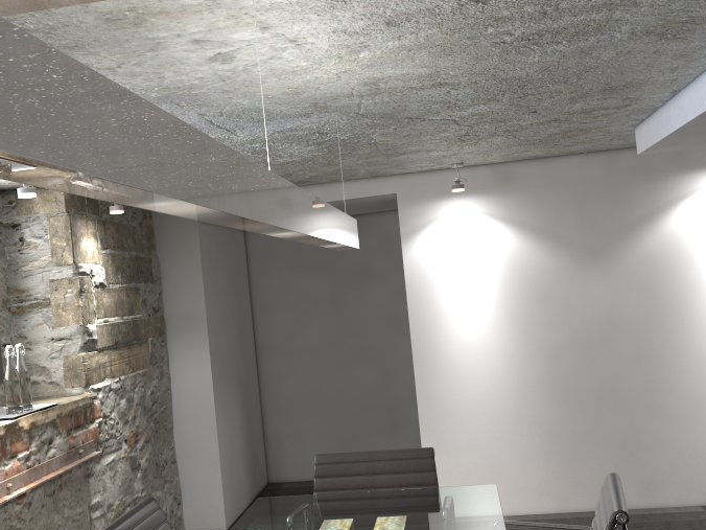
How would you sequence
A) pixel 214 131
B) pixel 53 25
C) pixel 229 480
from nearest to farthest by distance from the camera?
1. pixel 53 25
2. pixel 214 131
3. pixel 229 480

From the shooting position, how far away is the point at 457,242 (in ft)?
18.9

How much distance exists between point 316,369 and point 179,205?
6.03 meters

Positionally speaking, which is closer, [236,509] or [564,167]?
[564,167]

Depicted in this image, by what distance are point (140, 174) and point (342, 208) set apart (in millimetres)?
5447

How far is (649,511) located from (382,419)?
2.22 meters

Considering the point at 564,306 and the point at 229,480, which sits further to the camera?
the point at 229,480

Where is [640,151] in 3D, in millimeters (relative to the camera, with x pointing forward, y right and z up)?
(4739, 1436, 570)

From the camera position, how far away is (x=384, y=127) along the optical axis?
156 inches

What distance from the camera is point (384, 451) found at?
3.64 m

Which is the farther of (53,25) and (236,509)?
(236,509)

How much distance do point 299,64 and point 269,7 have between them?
56cm

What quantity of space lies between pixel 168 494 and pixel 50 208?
2.07 meters

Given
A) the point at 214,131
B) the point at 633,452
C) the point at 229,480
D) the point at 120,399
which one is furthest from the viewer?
the point at 229,480

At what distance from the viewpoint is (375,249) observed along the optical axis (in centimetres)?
719

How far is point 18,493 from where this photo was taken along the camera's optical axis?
143 inches

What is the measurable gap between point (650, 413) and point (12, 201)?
3841 millimetres

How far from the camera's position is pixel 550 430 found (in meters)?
5.69

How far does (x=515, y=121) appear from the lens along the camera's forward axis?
4.20 meters

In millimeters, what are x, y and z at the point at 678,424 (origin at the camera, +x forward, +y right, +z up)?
(5618, 1921, -946)

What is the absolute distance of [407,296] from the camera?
228 inches

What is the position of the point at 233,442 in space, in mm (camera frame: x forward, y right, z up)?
(6301, -819, -1216)

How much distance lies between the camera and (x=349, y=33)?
244 centimetres
